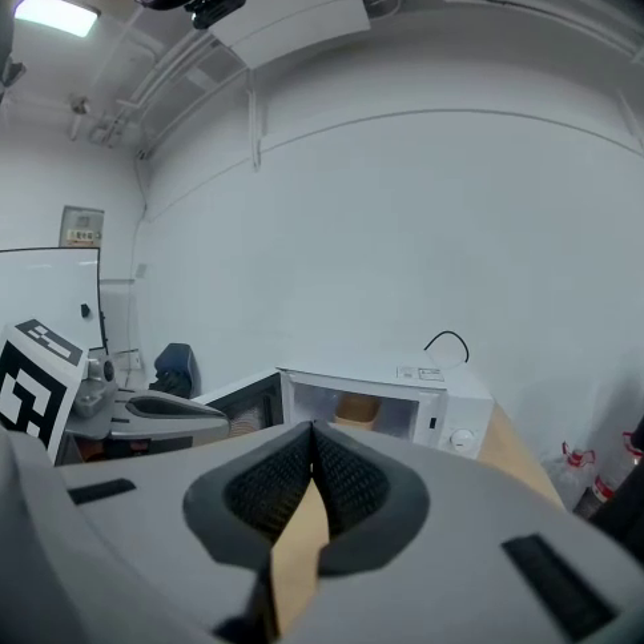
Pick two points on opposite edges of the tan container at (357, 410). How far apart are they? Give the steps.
Actual size: about 10.7 cm
Edges: (337, 407), (377, 414)
Apparent size = sqrt((377 - 337)^2 + (414 - 407)^2) = 41 px
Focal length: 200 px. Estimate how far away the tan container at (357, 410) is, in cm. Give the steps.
Depth = focal length * actual size / apparent size = 200 * 10.7 / 41 = 52.2 cm
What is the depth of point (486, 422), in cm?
24.9
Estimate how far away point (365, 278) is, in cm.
86.8
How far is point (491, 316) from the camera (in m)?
0.671
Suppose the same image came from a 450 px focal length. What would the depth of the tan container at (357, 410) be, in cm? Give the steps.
Depth = focal length * actual size / apparent size = 450 * 10.7 / 41 = 117.4 cm
